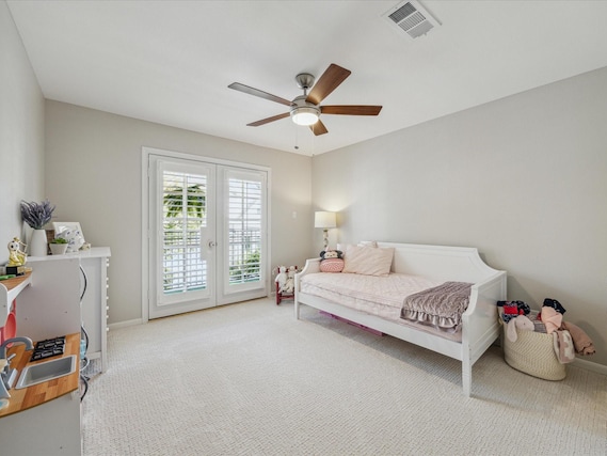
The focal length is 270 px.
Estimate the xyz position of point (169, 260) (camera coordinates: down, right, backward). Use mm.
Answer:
(423, -1766, -3642)

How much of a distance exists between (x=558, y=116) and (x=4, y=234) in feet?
14.2

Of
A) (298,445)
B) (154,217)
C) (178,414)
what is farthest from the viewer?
(154,217)

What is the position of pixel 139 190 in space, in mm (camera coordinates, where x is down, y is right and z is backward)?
(-466, -2041, -3456)

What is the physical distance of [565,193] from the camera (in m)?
2.29

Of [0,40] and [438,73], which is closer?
[0,40]

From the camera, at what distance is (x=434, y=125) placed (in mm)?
3221

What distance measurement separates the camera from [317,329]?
3.18m

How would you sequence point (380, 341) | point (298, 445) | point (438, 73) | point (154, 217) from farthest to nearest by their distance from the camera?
point (154, 217) > point (380, 341) > point (438, 73) > point (298, 445)

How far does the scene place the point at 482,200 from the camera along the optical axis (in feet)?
9.27

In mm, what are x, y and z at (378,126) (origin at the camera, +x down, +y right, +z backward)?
(-1333, 991, -3505)

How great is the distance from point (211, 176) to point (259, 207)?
2.94 ft

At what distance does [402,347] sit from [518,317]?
1.05m

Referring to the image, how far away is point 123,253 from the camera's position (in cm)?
336

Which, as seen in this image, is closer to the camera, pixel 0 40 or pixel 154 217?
pixel 0 40

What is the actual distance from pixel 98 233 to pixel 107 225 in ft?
0.38

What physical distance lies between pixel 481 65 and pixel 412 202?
168 cm

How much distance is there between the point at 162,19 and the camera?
1768mm

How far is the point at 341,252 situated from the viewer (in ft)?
12.8

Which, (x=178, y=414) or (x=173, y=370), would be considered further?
(x=173, y=370)

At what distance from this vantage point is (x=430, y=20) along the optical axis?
5.47 ft

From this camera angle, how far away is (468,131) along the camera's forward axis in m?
2.92

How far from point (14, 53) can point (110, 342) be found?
2.58 m
